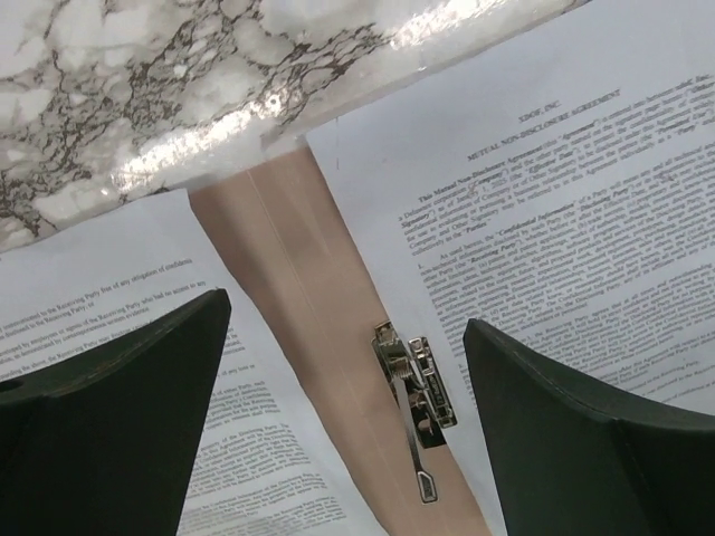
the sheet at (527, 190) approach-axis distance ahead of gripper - 0.09 m
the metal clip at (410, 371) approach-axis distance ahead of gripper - 0.04 m
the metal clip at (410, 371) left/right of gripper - right
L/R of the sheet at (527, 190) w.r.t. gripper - right
